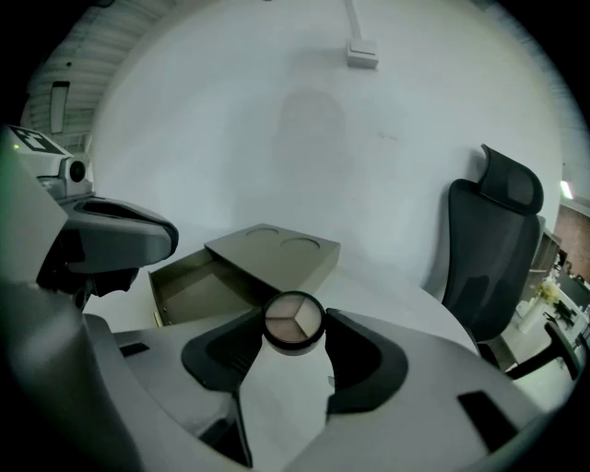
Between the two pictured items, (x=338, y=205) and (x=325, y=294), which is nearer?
(x=325, y=294)

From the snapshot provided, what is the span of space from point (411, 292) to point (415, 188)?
11.88 inches

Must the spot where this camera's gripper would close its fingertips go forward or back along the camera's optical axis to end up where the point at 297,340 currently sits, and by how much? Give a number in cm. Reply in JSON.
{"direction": "back", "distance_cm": 3.0}

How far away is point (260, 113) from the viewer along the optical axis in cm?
33.4

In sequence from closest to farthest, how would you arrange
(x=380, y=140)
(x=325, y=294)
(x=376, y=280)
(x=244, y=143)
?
1. (x=325, y=294)
2. (x=376, y=280)
3. (x=380, y=140)
4. (x=244, y=143)

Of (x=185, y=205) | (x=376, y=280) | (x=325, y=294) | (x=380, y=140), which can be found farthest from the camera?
(x=185, y=205)

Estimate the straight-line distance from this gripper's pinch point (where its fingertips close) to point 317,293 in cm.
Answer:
12.2

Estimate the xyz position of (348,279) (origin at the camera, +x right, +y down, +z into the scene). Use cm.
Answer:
(9.9, 8.4, 24.6)

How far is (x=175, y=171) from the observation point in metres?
0.46

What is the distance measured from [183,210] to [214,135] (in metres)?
0.35

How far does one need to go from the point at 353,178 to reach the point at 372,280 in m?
0.27

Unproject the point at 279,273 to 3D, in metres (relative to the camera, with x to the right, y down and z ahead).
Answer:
(-0.023, 0.052, 0.186)

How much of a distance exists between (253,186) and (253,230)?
0.17m

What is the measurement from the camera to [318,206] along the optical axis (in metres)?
0.40

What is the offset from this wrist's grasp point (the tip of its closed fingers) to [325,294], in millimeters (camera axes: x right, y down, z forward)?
(55, 43, 105)

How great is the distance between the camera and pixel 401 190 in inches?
13.19

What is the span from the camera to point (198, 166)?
432mm

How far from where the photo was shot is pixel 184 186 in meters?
0.48

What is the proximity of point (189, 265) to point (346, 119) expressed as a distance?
51.8 cm

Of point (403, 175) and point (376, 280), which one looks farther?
point (403, 175)

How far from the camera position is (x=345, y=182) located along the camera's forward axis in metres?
0.36

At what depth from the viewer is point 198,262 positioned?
0.818 feet

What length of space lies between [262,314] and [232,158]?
1.563 ft

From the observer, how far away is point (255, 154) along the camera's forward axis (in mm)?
382

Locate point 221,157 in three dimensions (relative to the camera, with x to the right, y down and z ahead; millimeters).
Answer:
(-254, -266, 404)

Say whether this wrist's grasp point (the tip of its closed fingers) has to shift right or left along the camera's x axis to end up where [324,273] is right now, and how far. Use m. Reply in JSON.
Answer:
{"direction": "right", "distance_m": 0.054}

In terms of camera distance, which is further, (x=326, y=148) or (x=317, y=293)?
(x=326, y=148)
